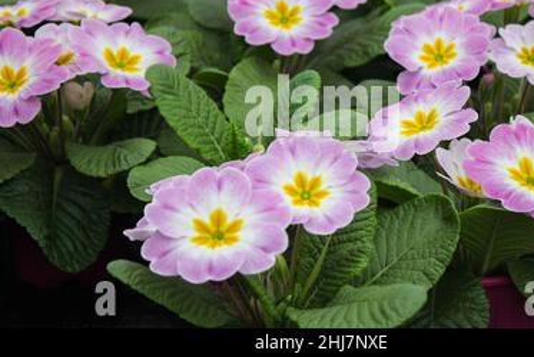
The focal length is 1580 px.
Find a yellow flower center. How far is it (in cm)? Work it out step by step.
Position in the image: (216, 230)
Edge pixels: (191, 238), (241, 227)
Size in pixels = √((241 − 191)² + (238 − 227)²) = 51 px
Physical size ≈ 1.5 cm
Depth = focal length × physical size / size in pixels = 1580 × 1.5 / 51 = 46.5 cm
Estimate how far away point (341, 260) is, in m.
0.51
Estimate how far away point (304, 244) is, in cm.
51.3
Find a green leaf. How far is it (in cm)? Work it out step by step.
Position in the image: (364, 308)
Edge pixels: (291, 319), (425, 298)
Size in pixels = √((425 − 291)² + (319 − 298)²) = 136 px
Physical size ≈ 4.0 cm
Depth = focal length × physical size / size in pixels = 1580 × 4.0 / 136 = 46.5 cm
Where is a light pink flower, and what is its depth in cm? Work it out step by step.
Position in the image: (212, 227)
Edge pixels: (126, 232), (288, 222)
Size in pixels = √((288 − 126)² + (232 − 222)²) = 162 px
Physical size ≈ 4.8 cm
Depth = focal length × physical size / size in pixels = 1580 × 4.8 / 162 = 46.8 cm
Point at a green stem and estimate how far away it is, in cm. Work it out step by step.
Position in the image: (315, 271)
Edge pixels: (302, 298), (329, 237)
Size in pixels = √((329 − 302)² + (298 − 237)²) = 67 px
Physical size ≈ 2.2 cm
Depth = focal length × physical size / size in pixels = 1580 × 2.2 / 67 = 51.9 cm
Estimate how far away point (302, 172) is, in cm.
49.0
